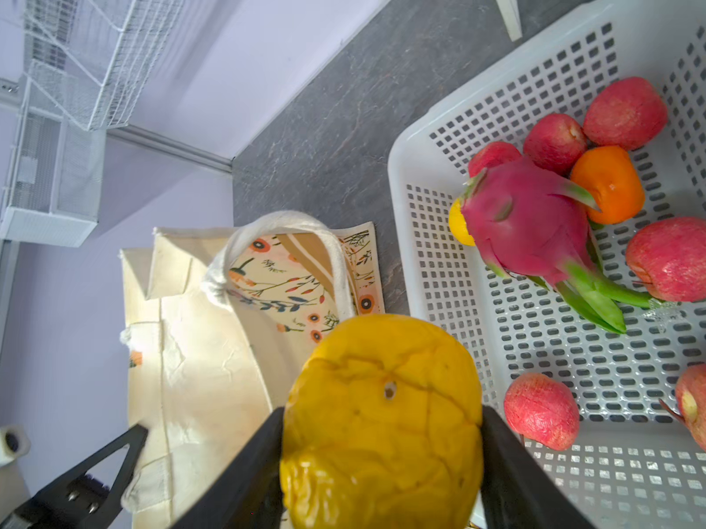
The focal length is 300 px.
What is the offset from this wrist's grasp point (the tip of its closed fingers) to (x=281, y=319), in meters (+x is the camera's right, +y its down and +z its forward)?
(-0.065, -0.005, 0.157)

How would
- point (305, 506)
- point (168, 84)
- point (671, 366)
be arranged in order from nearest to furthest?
point (305, 506) < point (671, 366) < point (168, 84)

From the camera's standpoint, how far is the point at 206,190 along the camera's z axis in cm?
88.7

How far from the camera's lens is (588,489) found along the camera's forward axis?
223 millimetres

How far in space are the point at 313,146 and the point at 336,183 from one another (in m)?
0.114

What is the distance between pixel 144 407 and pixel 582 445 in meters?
0.453

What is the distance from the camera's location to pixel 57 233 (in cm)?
58.4

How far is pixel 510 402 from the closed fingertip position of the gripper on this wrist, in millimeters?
226

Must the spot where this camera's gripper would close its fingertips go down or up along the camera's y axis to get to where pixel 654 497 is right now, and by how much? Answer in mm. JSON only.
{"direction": "down", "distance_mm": 110}

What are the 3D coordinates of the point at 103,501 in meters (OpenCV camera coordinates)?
(-0.239, 0.215, 0.321)

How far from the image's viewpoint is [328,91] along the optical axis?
0.593 meters

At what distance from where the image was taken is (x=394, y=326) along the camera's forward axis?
0.301 feet

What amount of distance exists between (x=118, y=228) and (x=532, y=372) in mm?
853

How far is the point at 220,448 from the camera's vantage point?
36.3 cm

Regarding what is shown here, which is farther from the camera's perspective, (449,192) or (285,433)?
(449,192)

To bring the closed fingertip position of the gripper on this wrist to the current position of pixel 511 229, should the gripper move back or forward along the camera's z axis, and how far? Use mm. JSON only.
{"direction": "forward", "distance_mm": 124}

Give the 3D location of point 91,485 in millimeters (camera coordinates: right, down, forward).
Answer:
(-259, 206, 331)

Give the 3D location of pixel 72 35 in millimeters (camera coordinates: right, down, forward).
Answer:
(-470, -363, 538)

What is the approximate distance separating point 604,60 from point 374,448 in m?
0.315

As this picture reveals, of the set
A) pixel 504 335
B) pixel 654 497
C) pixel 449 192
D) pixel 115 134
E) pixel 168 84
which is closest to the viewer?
pixel 654 497

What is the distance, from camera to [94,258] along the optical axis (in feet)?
2.247

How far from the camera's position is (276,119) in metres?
0.732

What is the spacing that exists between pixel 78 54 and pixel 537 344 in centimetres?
85.1

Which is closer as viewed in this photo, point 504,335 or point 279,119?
point 504,335

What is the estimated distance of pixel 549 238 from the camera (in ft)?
0.683

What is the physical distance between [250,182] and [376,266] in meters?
0.492

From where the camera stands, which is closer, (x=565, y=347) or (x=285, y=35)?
(x=565, y=347)
